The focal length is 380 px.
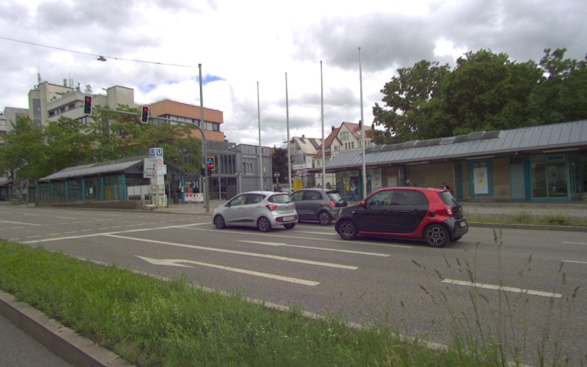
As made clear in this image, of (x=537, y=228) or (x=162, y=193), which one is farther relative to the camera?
(x=162, y=193)

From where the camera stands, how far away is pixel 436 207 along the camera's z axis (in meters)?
9.81

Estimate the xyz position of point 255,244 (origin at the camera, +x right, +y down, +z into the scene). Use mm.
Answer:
(-1077, 1655, 10473)

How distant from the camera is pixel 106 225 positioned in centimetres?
1767

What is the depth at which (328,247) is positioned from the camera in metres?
9.69

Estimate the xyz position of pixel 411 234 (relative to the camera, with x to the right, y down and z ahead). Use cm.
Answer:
(306, 129, 1003)

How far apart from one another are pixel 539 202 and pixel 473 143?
19.3ft

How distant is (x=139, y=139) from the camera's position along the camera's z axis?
51742mm

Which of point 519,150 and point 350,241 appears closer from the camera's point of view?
point 350,241

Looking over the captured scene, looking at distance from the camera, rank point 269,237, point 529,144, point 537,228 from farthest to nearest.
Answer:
1. point 529,144
2. point 537,228
3. point 269,237

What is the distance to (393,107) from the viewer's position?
6857 cm

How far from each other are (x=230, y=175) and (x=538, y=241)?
169ft

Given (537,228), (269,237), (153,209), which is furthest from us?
(153,209)

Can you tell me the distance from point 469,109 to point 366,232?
43409mm

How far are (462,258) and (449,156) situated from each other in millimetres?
18605

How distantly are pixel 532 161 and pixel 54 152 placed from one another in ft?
185

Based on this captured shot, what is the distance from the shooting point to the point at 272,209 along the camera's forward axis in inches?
529

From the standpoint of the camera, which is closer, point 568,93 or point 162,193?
point 162,193

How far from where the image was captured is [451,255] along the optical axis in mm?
8438

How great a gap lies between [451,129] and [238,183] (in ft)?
92.7

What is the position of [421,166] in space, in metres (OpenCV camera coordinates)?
(9.55, -1.22, 28.93)

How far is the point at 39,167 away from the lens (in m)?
52.2

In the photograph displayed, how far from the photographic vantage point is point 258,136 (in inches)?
937
